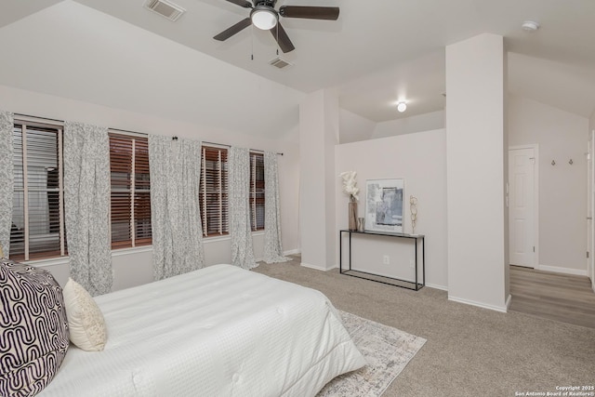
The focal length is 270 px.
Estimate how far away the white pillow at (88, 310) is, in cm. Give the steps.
Endpoints: (73, 279), (84, 350)
Real size: about 35.1 cm
Size in the image = sqrt((84 - 73)^2 + (350 - 279)^2) = 72 px
Distance = focal length * real size / size in the image = 270 * 35.1 / 72 = 131.6 cm
